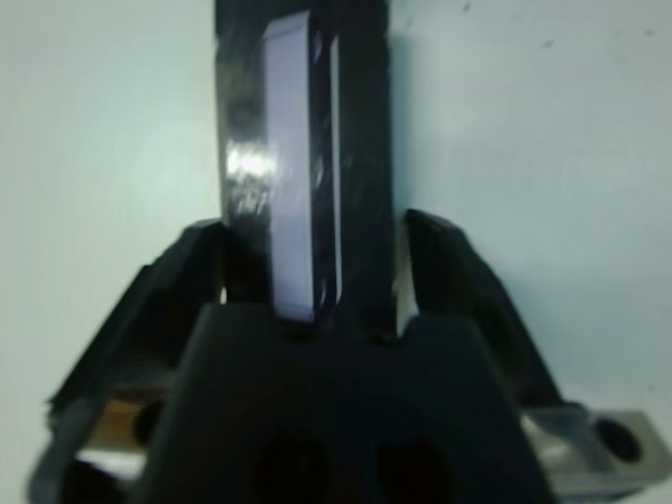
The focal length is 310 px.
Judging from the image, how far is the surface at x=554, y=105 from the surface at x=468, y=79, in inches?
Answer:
1.3 inches
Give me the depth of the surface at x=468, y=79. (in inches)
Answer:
4.6 inches
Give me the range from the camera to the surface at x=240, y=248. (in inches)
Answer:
4.1 inches
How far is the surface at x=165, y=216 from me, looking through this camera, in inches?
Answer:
5.2 inches
